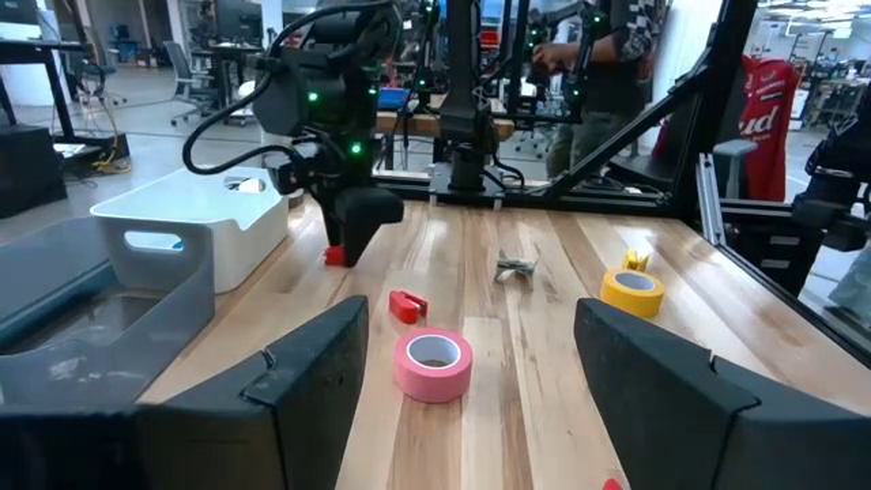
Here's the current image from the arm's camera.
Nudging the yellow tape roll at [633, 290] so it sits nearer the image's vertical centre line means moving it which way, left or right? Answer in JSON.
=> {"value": "left"}
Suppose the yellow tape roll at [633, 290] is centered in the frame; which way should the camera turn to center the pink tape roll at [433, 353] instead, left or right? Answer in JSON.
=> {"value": "left"}
